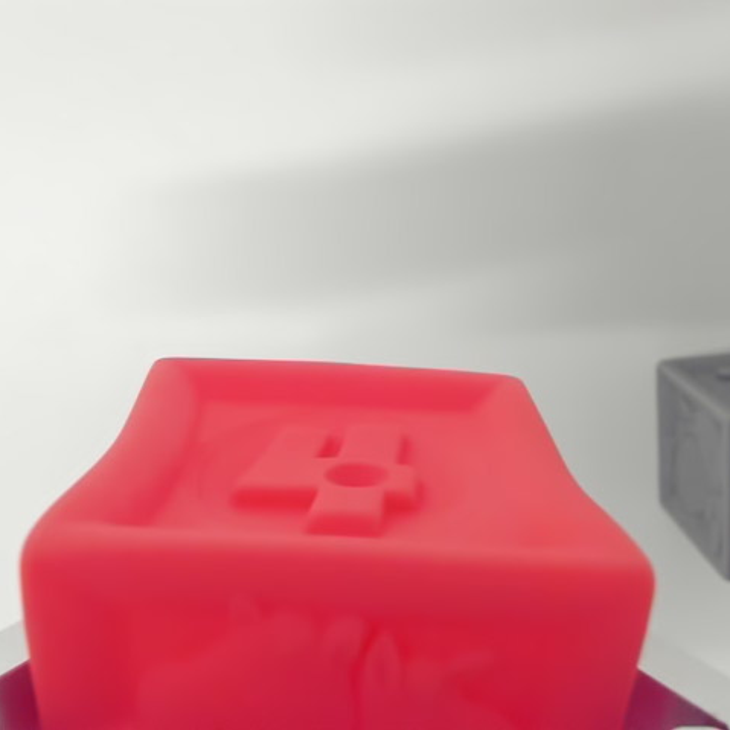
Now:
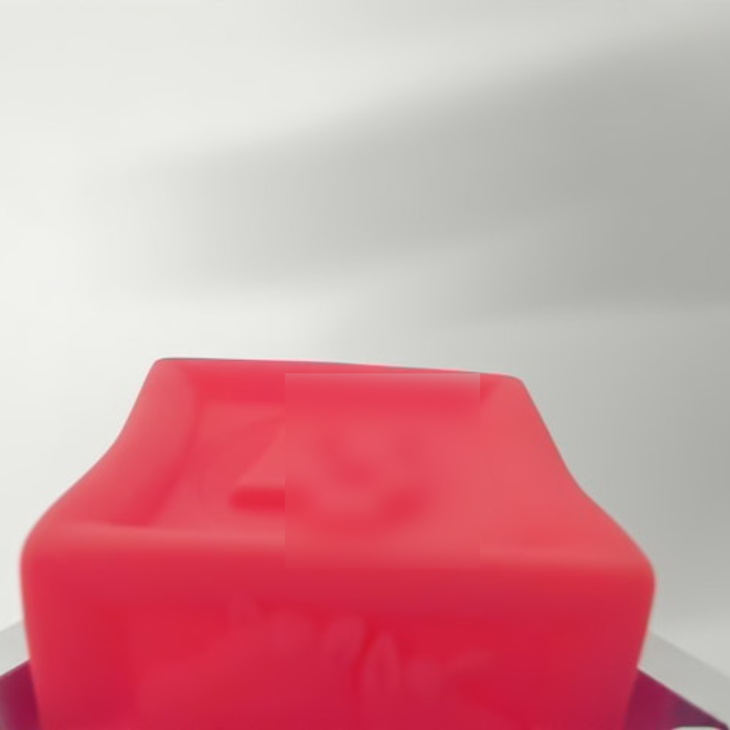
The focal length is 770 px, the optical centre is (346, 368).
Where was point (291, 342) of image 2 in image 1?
[135, 298]
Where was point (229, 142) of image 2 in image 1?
[70, 88]
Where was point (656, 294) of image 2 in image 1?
[501, 269]
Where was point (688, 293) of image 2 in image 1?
[532, 270]
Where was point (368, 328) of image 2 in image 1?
[213, 288]
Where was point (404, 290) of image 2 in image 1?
[250, 251]
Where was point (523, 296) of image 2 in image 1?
[369, 264]
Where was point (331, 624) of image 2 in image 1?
moved
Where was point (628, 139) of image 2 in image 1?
[473, 109]
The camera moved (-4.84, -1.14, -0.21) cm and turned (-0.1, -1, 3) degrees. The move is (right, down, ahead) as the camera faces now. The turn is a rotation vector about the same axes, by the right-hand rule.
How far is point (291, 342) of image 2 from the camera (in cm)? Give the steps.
Same point in image 1: (135, 298)
Lens distortion: small
Without the rotation = (135, 298) rotated by (0.1, 1, -3) degrees = (146, 308)
Shift in x = 146 - 291 = -145 px
Pixels from centre = 146 - 346 = -200 px
Depth = (focal length * move right - pixels from centre * move ahead) / shift = (770 * (-4.84) - (-200) * (-0.21)) / (-145) = (-3726.8 - 42) / (-145) = -3768.8 / (-145) = 26.0 cm
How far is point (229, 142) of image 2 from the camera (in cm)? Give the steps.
Same point in image 1: (70, 88)
Lens distortion: small
Without the rotation = (70, 88) rotated by (0.1, 1, -3) degrees = (71, 103)
Shift in x = 71 - 229 = -158 px
Pixels from centre = 71 - 346 = -275 px
Depth = (focal length * move right - pixels from centre * move ahead) / shift = (770 * (-4.84) - (-275) * (-0.21)) / (-158) = (-3726.8 - 57.75) / (-158) = -3784.55 / (-158) = 24.0 cm
